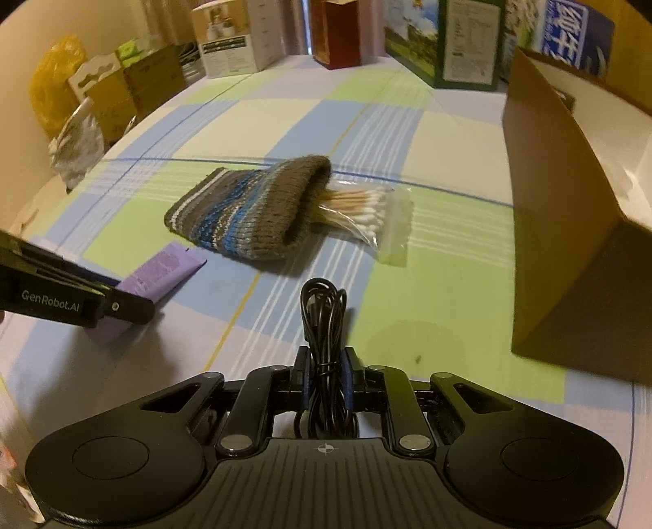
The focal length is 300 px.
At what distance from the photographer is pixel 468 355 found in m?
0.16

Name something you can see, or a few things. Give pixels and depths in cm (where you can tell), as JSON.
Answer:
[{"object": "coiled black cable", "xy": [324, 321]}, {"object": "open brown cardboard box", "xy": [570, 228], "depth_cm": 10.8}, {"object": "yellow bag", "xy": [53, 93]}]

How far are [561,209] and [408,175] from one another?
16.2 centimetres

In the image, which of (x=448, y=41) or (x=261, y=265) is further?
(x=448, y=41)

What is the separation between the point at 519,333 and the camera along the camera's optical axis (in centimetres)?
15.4

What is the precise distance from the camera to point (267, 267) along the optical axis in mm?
216

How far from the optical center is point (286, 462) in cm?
5.1

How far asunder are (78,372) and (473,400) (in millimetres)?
262

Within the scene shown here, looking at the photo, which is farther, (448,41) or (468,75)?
(468,75)

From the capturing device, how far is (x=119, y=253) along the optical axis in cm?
24.7

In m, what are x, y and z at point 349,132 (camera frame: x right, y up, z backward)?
(0.028, 0.172, -0.319)

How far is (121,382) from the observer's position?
0.562 feet

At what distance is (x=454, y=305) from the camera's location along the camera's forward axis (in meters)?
0.18

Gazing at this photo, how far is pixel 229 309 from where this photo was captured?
19.9 cm

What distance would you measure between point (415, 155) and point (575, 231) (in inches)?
8.30

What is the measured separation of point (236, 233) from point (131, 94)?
1103 mm

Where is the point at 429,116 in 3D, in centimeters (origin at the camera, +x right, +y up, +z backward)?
(13.3, 21.1, -33.2)

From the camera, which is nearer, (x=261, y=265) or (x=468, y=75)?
(x=261, y=265)
